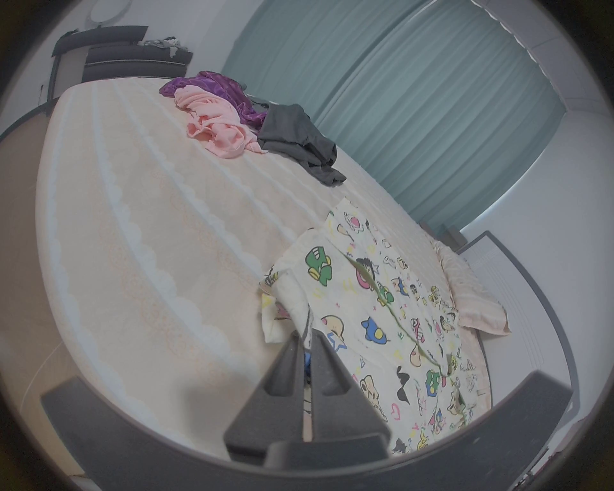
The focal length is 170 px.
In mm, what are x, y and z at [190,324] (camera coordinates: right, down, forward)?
(-83, 57, 99)

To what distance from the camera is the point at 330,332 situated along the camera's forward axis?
0.486 ft

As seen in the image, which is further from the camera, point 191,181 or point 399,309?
point 399,309

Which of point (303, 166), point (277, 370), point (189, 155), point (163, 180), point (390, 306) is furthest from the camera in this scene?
point (303, 166)

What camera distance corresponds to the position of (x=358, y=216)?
0.363 m

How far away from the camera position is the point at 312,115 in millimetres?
1317

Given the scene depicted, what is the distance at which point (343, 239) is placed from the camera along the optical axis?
0.869 ft

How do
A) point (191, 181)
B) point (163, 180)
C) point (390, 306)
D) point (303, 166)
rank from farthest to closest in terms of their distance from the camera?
point (303, 166), point (390, 306), point (191, 181), point (163, 180)

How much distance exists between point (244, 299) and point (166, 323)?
0.065 metres

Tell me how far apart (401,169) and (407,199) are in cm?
29.1

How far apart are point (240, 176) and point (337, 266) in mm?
197

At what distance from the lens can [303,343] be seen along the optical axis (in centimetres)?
7.9

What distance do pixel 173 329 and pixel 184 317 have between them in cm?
1.2

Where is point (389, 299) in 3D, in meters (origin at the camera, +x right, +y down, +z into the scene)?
(0.149, 0.094, 0.266)

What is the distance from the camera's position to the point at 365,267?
24.5 centimetres

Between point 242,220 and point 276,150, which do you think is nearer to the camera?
point 242,220

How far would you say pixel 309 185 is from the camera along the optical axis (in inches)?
13.95

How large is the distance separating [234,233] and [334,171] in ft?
1.129

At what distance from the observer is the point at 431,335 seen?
0.903ft

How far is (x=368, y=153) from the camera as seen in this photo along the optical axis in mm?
1328

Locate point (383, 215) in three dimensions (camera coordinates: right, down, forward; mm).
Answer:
(294, -112, 584)

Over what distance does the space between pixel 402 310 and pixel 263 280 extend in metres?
0.263

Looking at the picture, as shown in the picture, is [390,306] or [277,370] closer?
[277,370]
